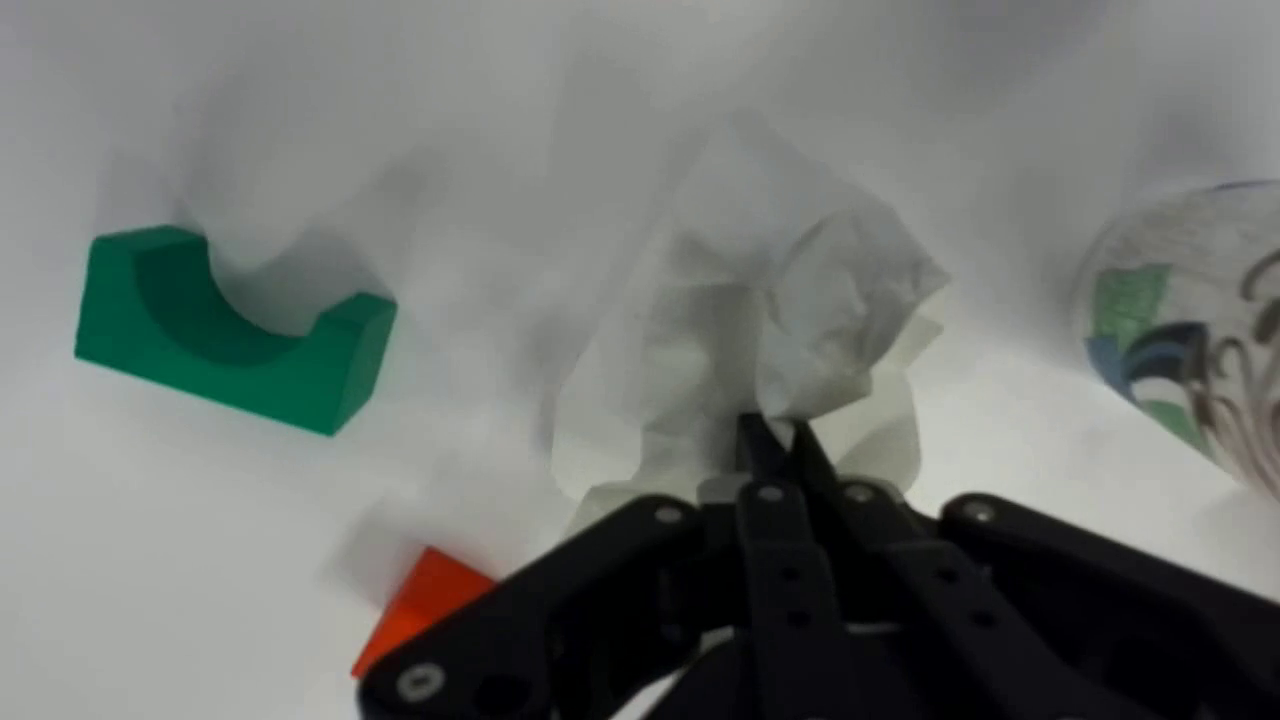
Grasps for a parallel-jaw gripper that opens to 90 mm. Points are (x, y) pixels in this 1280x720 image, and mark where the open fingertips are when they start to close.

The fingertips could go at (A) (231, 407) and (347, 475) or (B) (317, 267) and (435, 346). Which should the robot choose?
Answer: B

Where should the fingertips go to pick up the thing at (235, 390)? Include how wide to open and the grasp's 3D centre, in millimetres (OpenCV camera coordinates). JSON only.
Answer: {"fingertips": [[165, 190], [346, 439]], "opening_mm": 75, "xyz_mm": [-99, -11, 190]}

